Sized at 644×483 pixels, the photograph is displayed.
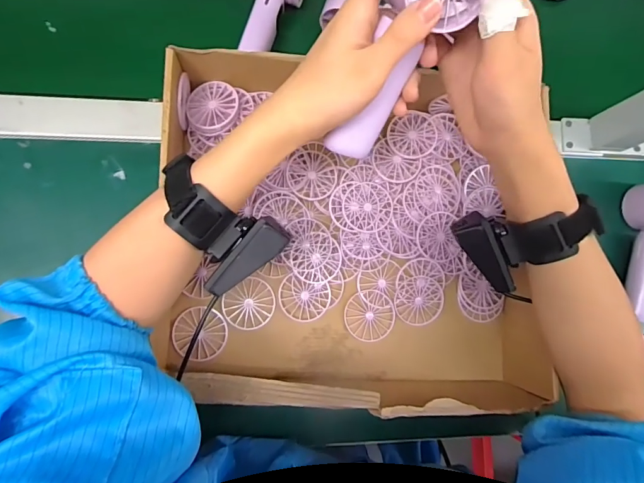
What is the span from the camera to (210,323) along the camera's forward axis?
15.03 inches

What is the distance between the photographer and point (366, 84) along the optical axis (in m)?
0.254

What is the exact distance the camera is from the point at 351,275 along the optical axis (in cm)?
40.6

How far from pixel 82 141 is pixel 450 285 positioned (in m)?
0.392

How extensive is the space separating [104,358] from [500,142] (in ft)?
0.957

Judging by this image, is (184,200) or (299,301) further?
(299,301)

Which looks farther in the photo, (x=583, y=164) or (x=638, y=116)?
(x=583, y=164)

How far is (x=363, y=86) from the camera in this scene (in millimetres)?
255

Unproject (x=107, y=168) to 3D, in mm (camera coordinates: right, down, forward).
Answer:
(-211, -72, 394)

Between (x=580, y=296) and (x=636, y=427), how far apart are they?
9.2 centimetres

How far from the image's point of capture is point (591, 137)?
454mm

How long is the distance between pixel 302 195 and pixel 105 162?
19.7 cm

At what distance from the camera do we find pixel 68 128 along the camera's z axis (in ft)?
1.353

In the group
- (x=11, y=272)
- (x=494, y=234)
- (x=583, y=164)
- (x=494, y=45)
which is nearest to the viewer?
(x=494, y=45)

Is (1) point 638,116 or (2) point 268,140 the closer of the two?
(2) point 268,140

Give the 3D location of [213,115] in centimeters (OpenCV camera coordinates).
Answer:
(-10.2, -11.9, 37.7)

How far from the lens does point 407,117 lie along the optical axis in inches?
16.53

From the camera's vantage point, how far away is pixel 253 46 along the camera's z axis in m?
0.397

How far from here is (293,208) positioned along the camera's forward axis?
39.6cm

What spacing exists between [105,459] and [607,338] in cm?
34.5

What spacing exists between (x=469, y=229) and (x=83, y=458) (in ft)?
0.989

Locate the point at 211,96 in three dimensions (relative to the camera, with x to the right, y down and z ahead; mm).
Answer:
(-106, -139, 384)

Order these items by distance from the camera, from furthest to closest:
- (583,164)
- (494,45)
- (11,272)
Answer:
(583,164) → (11,272) → (494,45)
